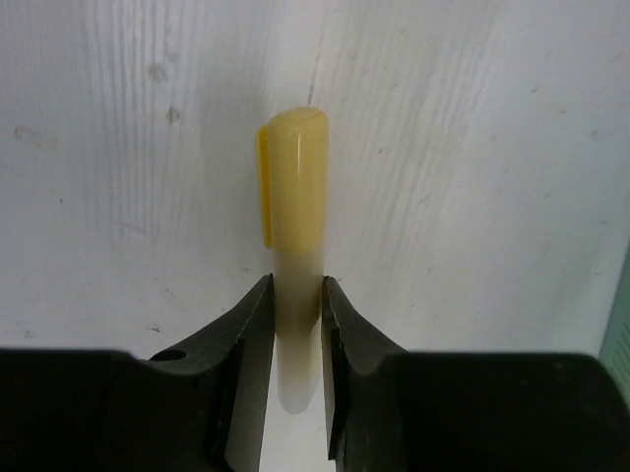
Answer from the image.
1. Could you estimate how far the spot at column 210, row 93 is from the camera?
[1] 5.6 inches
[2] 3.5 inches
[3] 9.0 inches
[1] 5.6 inches
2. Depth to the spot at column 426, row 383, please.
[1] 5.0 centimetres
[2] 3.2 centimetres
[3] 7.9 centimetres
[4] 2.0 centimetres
[2] 3.2 centimetres
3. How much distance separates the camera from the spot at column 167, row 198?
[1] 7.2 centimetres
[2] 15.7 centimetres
[2] 15.7 centimetres
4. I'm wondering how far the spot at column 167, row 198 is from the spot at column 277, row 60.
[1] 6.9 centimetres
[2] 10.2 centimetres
[1] 6.9 centimetres
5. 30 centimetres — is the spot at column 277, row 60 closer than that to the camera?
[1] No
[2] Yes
[2] Yes
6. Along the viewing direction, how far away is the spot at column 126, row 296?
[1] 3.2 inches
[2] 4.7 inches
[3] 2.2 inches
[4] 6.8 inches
[4] 6.8 inches
